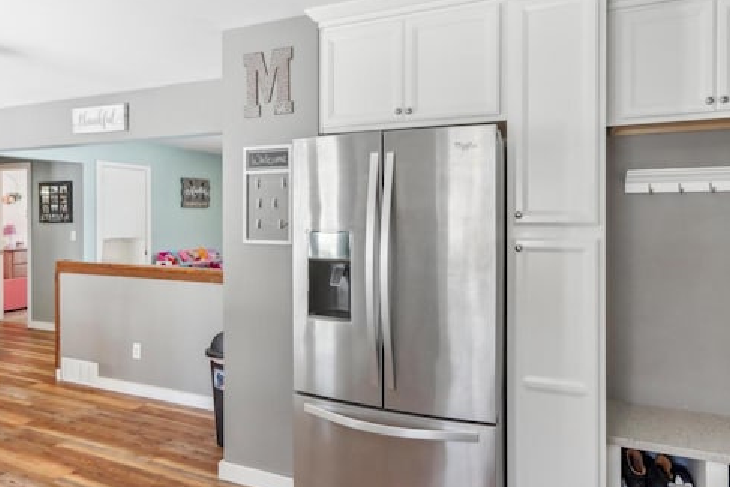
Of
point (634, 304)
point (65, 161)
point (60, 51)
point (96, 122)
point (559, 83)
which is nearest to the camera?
point (559, 83)

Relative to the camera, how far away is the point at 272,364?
8.56 feet

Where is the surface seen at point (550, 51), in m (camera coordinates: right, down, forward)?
(0.75, -0.77, 1.84)

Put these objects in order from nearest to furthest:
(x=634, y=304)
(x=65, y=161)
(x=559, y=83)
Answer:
(x=559, y=83)
(x=634, y=304)
(x=65, y=161)

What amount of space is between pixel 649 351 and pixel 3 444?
3.91 m

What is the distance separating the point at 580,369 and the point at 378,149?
3.92 feet

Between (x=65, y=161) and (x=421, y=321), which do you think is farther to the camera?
(x=65, y=161)

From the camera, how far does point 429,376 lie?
1.94m

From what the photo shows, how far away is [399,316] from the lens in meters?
1.98

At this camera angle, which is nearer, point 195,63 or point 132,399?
point 195,63

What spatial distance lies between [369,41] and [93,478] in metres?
2.80

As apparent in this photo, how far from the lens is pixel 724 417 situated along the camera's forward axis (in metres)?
2.10

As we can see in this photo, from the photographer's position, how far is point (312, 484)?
223 cm

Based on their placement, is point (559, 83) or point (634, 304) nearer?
point (559, 83)

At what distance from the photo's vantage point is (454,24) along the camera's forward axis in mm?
2005

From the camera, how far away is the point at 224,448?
293 cm

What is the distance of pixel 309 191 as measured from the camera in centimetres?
214

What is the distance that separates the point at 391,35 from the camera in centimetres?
214

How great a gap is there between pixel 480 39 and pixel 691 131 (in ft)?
3.54

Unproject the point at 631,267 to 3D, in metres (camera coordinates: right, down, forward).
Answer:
(1.29, 0.12, 2.25)

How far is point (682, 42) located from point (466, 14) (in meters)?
0.90

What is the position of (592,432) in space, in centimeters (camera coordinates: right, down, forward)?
(89, 73, 186)

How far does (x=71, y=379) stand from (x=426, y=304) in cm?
396
